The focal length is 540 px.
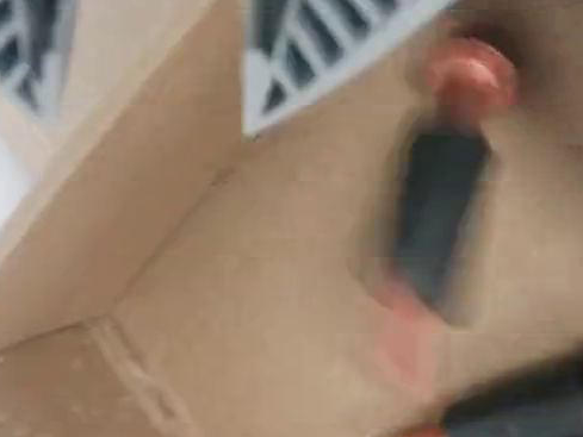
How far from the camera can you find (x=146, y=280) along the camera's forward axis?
23.9 centimetres

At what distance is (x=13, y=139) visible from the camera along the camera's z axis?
0.750ft

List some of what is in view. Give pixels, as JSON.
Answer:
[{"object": "cardboard box", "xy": [97, 207]}, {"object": "wall", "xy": [143, 201]}]

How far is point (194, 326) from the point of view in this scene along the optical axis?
0.766ft

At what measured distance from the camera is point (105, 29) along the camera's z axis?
0.785 feet

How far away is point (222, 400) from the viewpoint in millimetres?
232

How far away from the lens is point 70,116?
23.5cm

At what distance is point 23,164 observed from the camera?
0.227 metres
